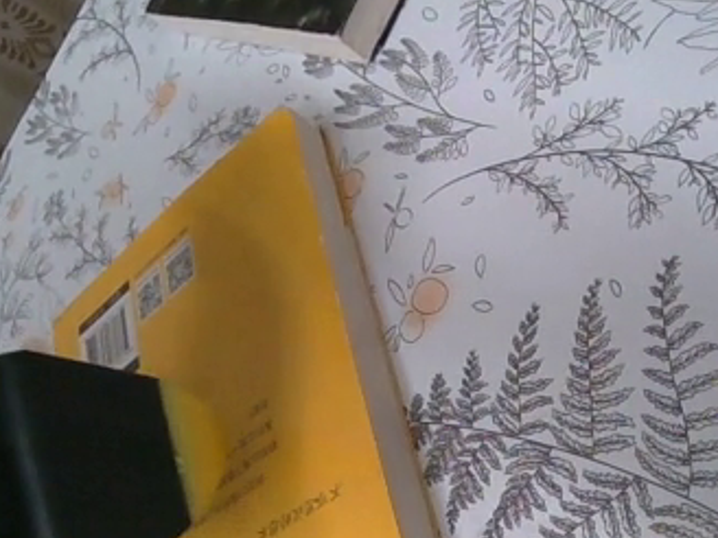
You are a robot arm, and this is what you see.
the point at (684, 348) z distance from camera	7.4 inches
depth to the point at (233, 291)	11.0 inches
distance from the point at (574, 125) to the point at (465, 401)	3.2 inches
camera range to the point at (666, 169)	8.2 inches
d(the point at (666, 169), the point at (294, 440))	4.8 inches
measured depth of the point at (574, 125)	9.1 inches
